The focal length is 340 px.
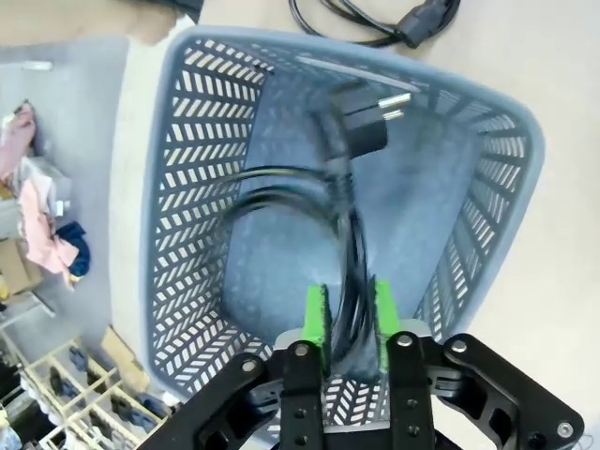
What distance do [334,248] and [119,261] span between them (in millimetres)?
1964

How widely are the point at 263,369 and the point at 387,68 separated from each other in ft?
0.479

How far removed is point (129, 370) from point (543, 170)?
269.2 cm

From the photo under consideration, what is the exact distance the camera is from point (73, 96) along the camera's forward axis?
5.538 ft

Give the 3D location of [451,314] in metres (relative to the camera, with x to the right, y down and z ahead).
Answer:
(0.092, 0.051, 0.190)

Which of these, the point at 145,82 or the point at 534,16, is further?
the point at 145,82

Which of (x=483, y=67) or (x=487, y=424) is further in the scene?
(x=483, y=67)

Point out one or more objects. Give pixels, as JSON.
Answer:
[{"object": "black cable", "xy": [347, 215]}]

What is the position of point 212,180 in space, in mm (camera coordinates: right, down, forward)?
(-76, -43, 285)

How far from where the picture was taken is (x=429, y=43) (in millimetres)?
237

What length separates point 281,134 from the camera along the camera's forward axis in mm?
302

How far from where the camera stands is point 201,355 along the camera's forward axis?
0.330 meters

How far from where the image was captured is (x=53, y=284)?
2.371 metres

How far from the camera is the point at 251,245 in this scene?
1.140 ft

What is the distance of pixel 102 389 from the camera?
2.227m

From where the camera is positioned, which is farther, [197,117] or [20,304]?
[20,304]

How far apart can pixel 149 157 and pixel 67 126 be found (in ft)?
7.206

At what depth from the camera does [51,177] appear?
5.675 feet
